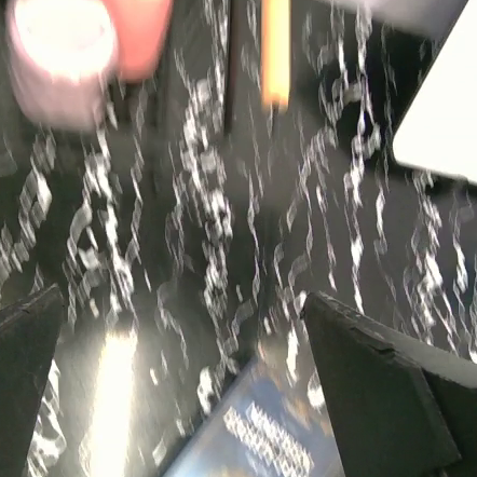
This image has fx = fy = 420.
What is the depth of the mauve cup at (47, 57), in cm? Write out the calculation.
Physical size ≈ 8.0 cm
Edge pixels: (10, 57), (116, 57)
Apparent size = 116 − 10 = 106 px
Depth = focal length × physical size ÷ apparent size = 420 × 8.0 ÷ 106 = 31.7 cm
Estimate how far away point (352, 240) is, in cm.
51.9
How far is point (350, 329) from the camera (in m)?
0.111
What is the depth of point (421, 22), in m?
0.592
